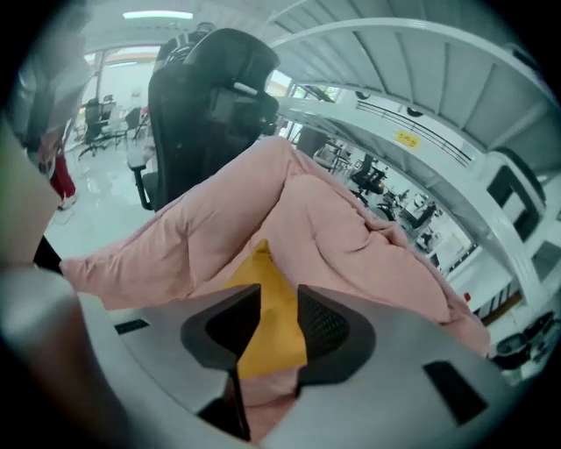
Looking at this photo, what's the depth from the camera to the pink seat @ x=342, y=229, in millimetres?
182

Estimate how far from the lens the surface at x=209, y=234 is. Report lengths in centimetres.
26.3

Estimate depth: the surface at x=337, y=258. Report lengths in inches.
6.9

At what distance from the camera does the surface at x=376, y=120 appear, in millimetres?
247

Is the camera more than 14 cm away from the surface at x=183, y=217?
Yes.

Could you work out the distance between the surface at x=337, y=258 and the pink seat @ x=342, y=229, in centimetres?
4.2

